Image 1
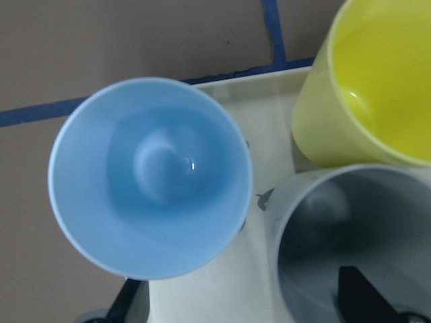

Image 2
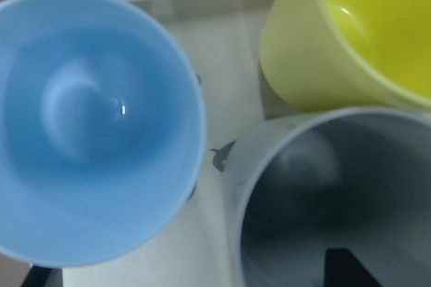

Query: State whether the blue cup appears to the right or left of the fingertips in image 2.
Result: left
